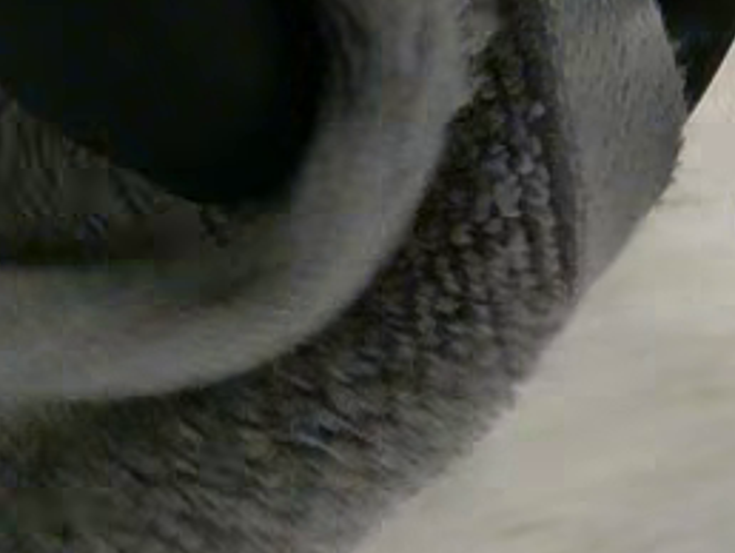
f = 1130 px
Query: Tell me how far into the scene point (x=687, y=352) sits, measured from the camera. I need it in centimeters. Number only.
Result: 55.5
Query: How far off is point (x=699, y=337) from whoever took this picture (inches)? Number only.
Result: 21.9
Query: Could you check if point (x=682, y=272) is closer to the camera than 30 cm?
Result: No
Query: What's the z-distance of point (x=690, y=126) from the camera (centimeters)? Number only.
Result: 58.4
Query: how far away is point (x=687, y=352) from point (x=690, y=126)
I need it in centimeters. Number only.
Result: 12.2
